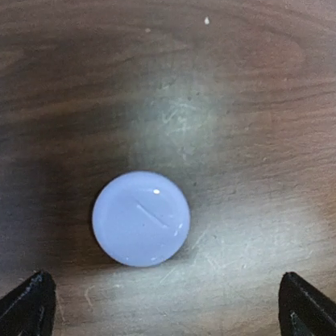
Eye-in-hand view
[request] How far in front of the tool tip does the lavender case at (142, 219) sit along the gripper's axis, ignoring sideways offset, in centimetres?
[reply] 4 cm
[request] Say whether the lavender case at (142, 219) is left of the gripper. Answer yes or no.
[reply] yes
